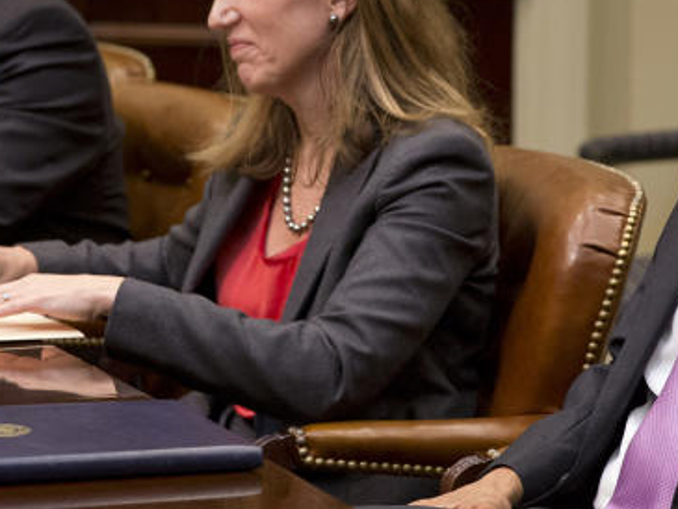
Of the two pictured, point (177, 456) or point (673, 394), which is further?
point (673, 394)

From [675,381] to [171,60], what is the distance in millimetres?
3681

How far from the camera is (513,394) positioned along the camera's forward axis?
252 cm

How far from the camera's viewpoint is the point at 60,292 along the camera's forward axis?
2466 mm

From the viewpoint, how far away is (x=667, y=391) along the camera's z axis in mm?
2159

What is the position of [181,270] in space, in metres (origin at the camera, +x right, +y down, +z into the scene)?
(-0.22, 0.02, 2.94)

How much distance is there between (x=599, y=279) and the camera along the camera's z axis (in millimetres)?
2463

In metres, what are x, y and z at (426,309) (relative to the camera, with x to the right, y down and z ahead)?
(0.10, 0.06, 2.44)

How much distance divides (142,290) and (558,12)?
3.28 metres

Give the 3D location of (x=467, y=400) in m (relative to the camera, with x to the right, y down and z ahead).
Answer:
(0.16, 0.18, 2.60)

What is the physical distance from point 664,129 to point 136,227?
1.89m

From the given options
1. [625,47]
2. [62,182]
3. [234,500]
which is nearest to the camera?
[234,500]

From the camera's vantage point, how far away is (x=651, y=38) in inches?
208

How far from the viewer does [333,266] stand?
8.21 feet

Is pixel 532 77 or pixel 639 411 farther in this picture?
pixel 532 77

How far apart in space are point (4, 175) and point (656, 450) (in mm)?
1483

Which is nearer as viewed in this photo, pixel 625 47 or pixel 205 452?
pixel 205 452

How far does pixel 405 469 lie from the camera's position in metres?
2.38

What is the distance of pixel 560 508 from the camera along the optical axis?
89.2 inches

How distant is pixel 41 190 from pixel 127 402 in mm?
1378

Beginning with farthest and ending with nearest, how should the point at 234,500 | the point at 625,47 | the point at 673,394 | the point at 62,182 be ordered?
1. the point at 625,47
2. the point at 62,182
3. the point at 673,394
4. the point at 234,500

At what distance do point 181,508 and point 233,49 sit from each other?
1.11 meters

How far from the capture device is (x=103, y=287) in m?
2.49
